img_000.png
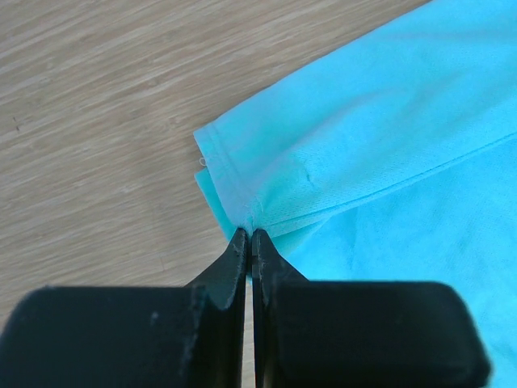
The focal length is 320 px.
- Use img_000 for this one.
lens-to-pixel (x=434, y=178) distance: 22.0 cm.
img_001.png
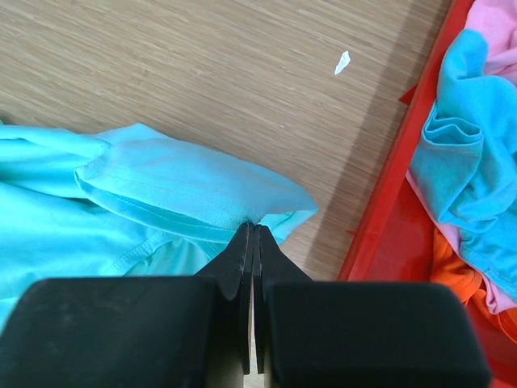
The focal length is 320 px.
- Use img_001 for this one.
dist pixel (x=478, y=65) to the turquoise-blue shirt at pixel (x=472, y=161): 7.3 cm.
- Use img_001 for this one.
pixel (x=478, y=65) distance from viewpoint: 23.8 cm.
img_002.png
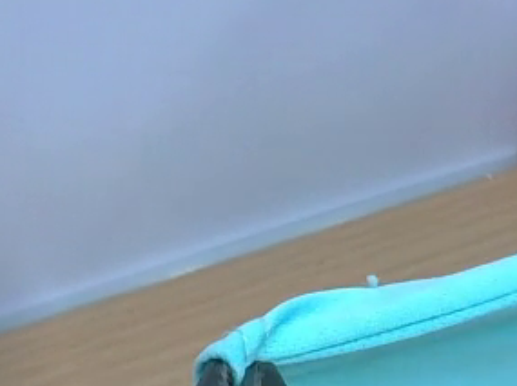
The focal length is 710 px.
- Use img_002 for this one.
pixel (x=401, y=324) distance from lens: 15.2 cm.
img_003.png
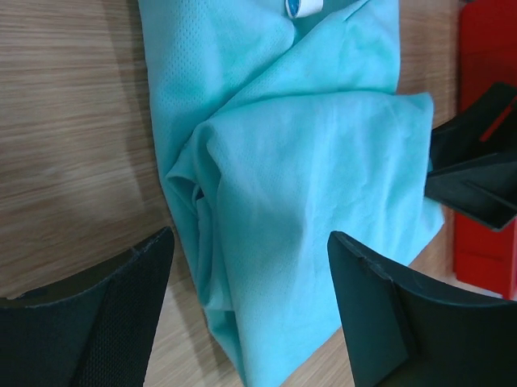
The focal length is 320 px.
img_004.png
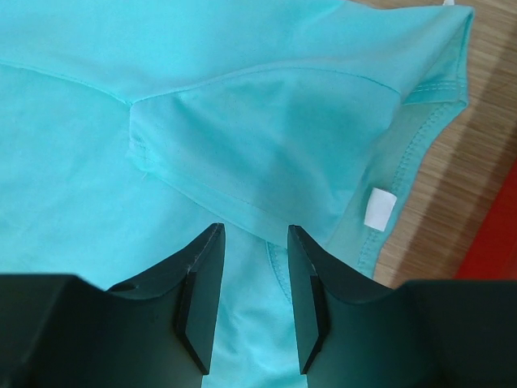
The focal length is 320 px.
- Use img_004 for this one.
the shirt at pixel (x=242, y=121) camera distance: 22.5 cm.
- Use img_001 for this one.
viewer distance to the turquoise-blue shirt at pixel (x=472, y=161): 24.4 cm.
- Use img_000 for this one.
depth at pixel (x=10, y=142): 25.9 cm.
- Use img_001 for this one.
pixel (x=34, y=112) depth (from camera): 31.9 cm.
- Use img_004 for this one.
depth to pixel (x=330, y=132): 20.7 cm.
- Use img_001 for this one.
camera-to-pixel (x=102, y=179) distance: 17.8 cm.
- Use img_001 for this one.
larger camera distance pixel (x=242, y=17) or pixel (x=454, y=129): Pixel (x=242, y=17).
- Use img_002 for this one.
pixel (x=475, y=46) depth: 84.2 cm.
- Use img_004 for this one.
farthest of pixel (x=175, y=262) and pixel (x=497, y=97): Pixel (x=497, y=97).
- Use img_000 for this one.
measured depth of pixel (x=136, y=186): 25.0 cm.
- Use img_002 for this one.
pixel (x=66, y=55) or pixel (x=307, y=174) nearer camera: Pixel (x=66, y=55).
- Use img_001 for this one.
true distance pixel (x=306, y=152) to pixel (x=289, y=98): 6.0 cm.
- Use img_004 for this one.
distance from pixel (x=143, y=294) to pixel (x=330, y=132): 16.9 cm.
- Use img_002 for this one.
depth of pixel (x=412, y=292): 15.5 cm.
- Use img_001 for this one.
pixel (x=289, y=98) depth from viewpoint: 32.6 cm.
